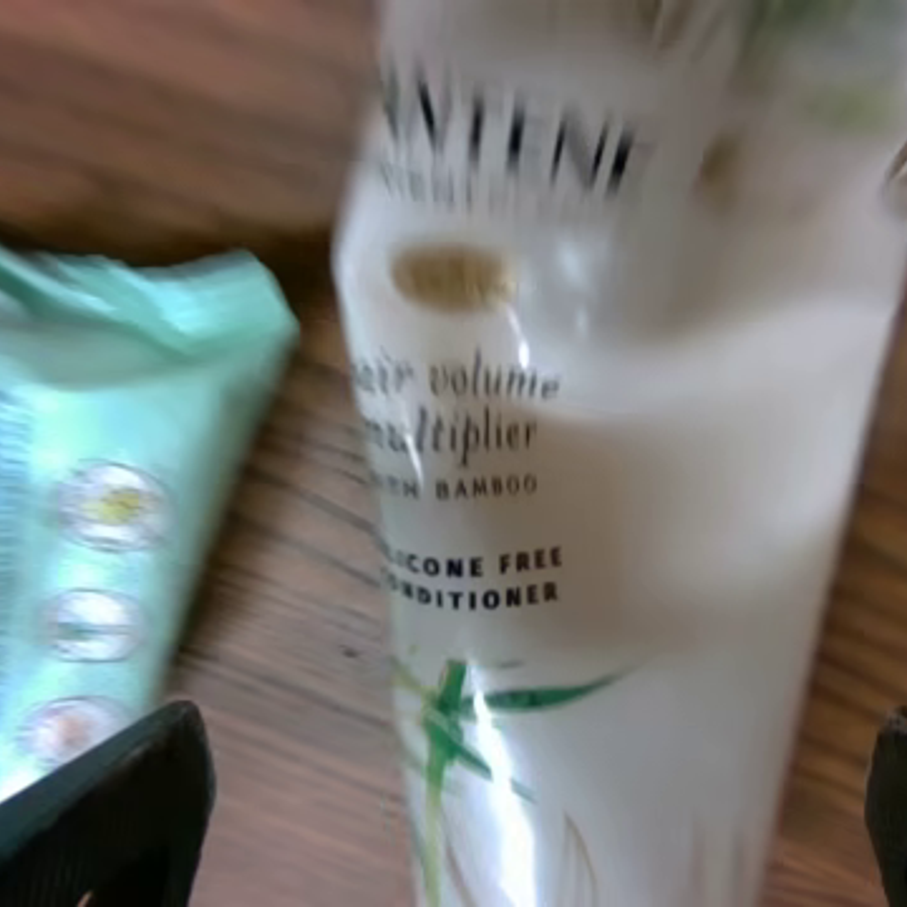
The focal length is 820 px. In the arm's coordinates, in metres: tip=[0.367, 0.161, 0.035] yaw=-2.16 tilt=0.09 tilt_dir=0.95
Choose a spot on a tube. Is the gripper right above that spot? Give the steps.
Tube: pixel (593, 507)
Going straight down, the gripper lands at: (549, 624)
Gap right in the image ≈ 0.006 m
Gap up in the image ≈ 0.018 m
Image right, in the arm's axes = (cos(yaw), sin(yaw)) = (cos(-2.16), sin(-2.16)) = (-0.556, -0.831)
Image up, in the arm's axes = (-sin(yaw), cos(yaw)) = (0.831, -0.556)
Move = gap right · image right + gap up · image up = 0.006 · (-0.556, -0.831) + 0.018 · (0.831, -0.556) = (0.012, -0.015) m
New position = tip + move = (0.367, 0.161) + (0.012, -0.015) = (0.379, 0.146) m
Distance to move = √(0.012² + (-0.015)²) = 0.019 m
Lined up (within 0.02 m)? 0.019 < 0.02, so yes
